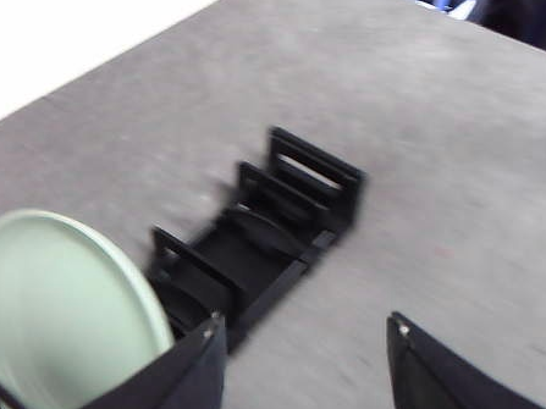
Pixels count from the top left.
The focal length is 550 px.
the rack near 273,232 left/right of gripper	left
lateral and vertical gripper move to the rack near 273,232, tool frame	left by 3.5 cm and down by 13.5 cm
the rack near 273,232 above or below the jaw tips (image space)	above
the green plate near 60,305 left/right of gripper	left
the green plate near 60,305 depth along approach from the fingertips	24.1 cm
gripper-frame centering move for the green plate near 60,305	left by 17.8 cm and down by 12.7 cm
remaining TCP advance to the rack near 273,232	40.3 cm
